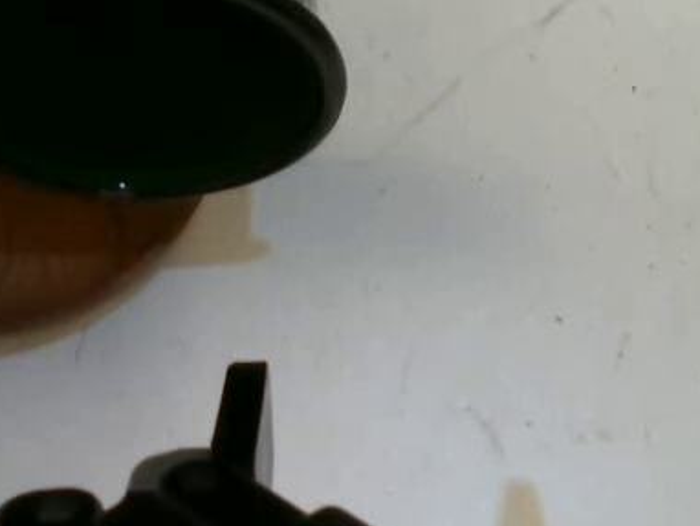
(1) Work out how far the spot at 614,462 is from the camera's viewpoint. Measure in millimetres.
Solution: 311
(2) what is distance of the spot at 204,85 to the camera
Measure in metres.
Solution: 0.255
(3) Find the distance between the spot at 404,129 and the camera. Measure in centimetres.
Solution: 33.3
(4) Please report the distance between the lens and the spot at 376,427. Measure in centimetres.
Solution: 31.0
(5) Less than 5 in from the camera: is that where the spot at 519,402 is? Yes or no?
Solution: No
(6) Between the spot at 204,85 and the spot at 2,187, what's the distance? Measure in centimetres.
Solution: 8.9
